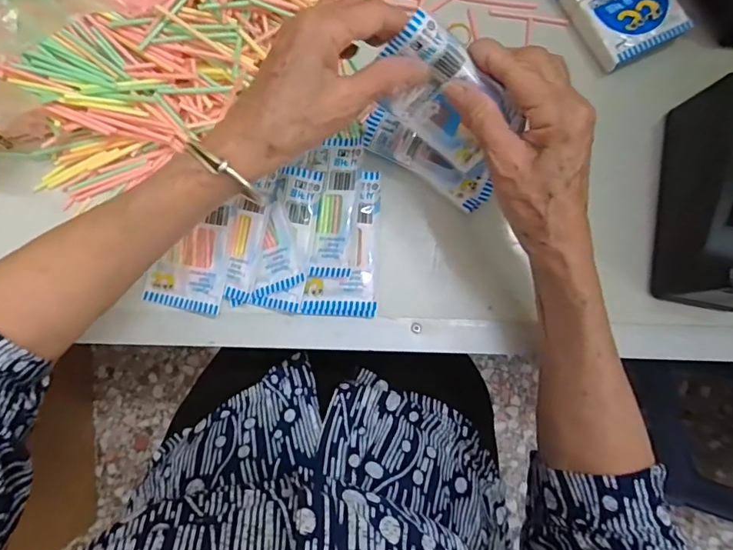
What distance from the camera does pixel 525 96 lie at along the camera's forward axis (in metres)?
0.270

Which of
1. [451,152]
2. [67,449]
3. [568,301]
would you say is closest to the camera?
[568,301]

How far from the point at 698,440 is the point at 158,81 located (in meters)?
1.209

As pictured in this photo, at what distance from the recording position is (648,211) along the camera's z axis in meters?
0.386

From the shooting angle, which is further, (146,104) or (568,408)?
(146,104)

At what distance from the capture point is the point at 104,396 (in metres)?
0.979

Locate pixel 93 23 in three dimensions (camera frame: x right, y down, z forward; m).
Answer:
(-0.205, -0.189, 0.345)

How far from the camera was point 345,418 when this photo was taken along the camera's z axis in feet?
1.319

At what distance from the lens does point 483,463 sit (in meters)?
0.447

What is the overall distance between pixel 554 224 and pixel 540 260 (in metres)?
0.027

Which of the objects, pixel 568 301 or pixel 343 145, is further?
pixel 343 145

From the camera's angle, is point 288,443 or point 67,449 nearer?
point 288,443

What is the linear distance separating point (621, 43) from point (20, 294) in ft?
1.445

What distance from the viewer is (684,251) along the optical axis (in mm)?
351

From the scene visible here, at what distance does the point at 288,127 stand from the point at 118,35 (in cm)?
21.1

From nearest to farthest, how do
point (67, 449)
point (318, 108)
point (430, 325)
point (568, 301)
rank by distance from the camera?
point (318, 108), point (568, 301), point (430, 325), point (67, 449)

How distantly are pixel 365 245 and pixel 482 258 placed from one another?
9.7cm

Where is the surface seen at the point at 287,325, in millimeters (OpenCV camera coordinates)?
(-60, 37, 367)

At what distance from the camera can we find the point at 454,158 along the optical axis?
0.334 meters

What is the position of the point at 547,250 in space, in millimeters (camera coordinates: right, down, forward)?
(105, -15, 292)

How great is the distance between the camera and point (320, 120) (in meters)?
0.251

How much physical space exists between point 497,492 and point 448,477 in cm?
7.4

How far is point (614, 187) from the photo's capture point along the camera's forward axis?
15.86 inches
